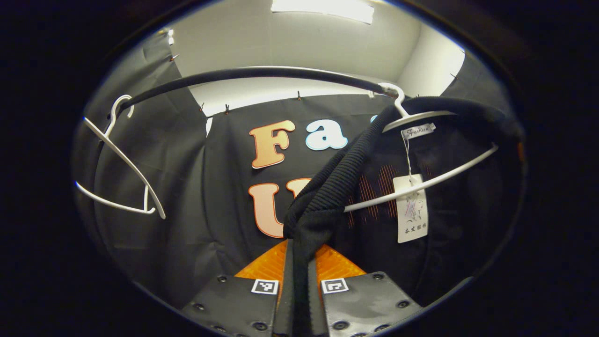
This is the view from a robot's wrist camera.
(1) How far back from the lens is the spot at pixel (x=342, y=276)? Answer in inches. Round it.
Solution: Looks like 3 in.
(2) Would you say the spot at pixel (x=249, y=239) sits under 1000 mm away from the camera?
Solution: yes
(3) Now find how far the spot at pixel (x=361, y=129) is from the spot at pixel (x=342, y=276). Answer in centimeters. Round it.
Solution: My estimate is 89 cm.
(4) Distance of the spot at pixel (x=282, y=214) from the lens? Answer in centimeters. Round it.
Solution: 70 cm from the camera.
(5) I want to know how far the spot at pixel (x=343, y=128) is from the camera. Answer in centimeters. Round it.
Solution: 83 cm from the camera.
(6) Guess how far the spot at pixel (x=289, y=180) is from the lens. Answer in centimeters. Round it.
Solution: Depth: 76 cm.
